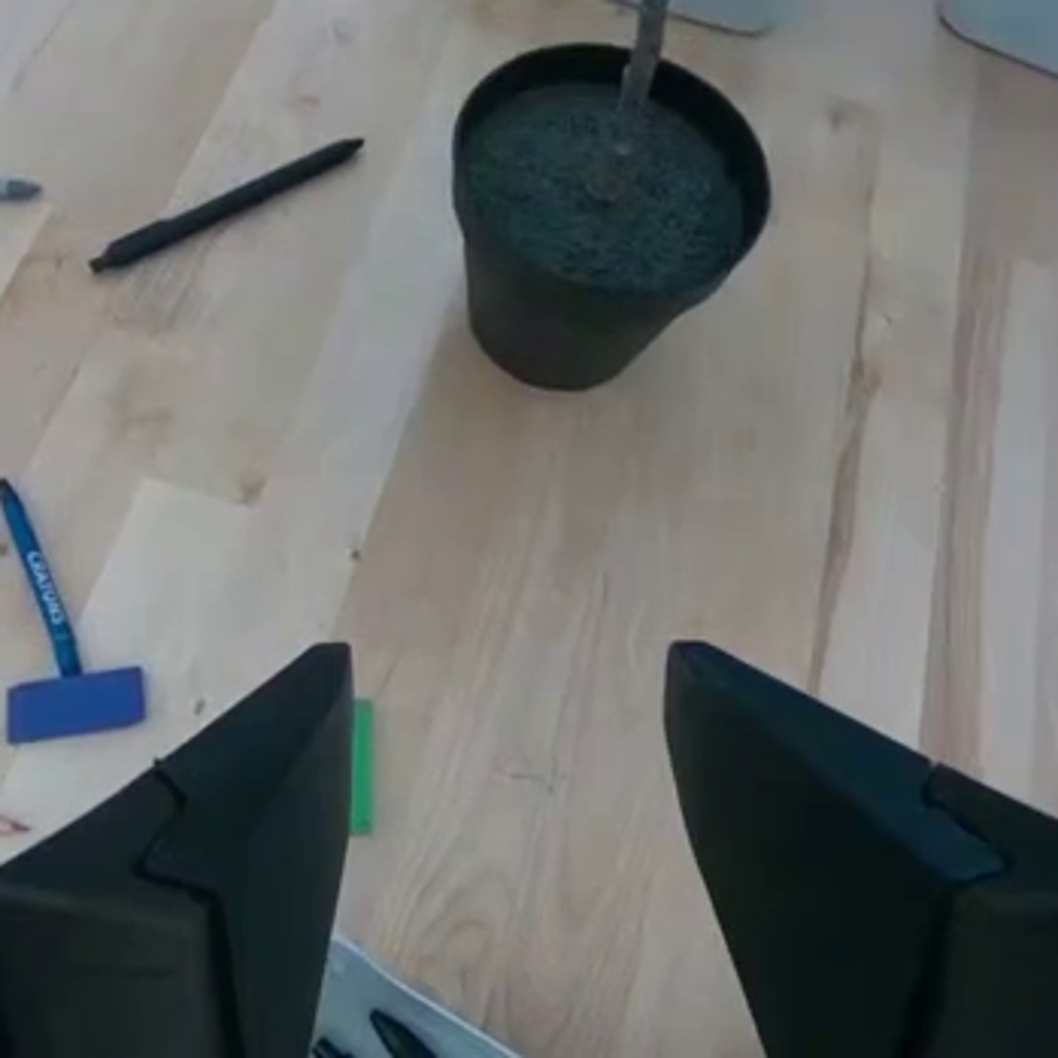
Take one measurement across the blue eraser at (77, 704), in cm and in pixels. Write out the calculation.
Physical size ≈ 5.0 cm
Edge pixels: (7, 715), (145, 695)
Apparent size = √((145 - 7)² + (715 - 695)²) = 139 px
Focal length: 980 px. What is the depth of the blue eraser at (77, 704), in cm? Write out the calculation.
Depth = focal length · physical size / apparent size = 980 · 5.0 / 139 = 35.3 cm
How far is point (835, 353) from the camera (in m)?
0.463
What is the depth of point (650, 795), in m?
0.372
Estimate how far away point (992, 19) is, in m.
0.544
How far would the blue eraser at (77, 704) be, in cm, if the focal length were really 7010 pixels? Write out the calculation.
Depth = focal length · physical size / apparent size = 7010 · 5.0 / 139 = 252.2 cm
